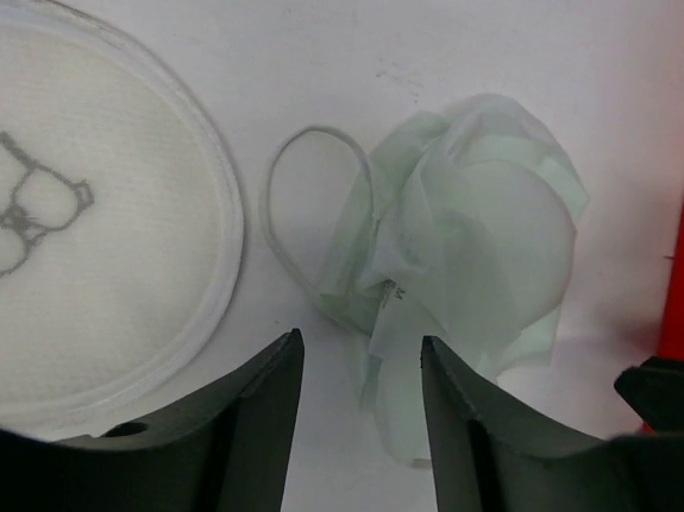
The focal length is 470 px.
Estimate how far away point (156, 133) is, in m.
0.19
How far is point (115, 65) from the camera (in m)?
0.18
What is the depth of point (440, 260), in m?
0.21
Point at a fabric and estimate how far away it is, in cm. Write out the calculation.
Position in the image: (123, 222)
Endpoints: (121, 36), (121, 403)
Span in pixels = 403 - 36 = 367 px
Actual span ≈ 15.2 cm
Distance = focal length * actual span / span in pixels = 470 * 15.2 / 367 = 19.5 cm
